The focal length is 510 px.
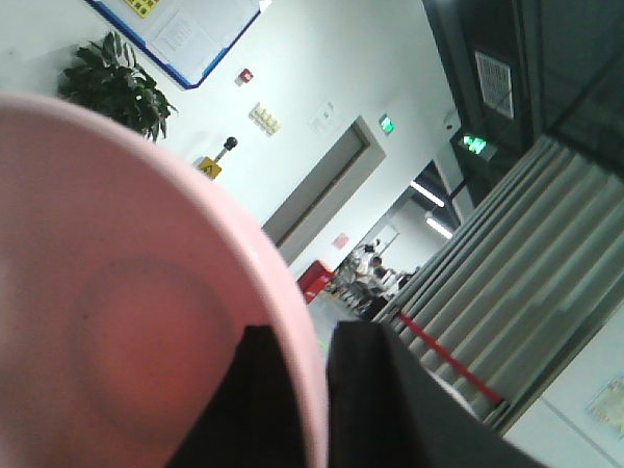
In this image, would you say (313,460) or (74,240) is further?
(74,240)

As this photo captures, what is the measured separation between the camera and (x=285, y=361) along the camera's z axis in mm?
88

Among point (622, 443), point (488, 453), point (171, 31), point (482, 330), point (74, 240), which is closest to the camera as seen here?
point (488, 453)

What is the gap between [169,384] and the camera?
0.151 m

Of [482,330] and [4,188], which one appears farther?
[482,330]

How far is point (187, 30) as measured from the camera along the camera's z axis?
311.7 cm

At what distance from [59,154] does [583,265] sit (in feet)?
12.352

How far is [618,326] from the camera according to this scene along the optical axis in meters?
2.603

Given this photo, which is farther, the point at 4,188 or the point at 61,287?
the point at 61,287

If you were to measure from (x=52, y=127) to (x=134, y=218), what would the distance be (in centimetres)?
3.6

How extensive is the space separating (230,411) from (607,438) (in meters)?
2.945

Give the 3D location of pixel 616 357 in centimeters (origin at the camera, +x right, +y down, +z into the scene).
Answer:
(149.3, 60.4, 256.9)

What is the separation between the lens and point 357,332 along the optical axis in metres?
0.108

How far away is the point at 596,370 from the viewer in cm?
259.3

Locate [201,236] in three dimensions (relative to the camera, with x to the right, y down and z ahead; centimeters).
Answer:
(-2.9, 0.1, 13.4)

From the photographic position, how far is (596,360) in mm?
2607

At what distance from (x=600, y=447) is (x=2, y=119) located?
297.3 centimetres

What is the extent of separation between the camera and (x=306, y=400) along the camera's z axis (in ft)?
0.261

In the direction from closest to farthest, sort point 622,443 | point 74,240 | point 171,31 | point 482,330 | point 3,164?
point 3,164, point 74,240, point 622,443, point 171,31, point 482,330

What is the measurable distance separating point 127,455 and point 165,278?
5.3 centimetres

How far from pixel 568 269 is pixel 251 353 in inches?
147.74

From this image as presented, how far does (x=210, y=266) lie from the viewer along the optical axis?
0.141 m

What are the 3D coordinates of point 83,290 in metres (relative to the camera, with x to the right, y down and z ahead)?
(-0.067, 0.017, 0.151)
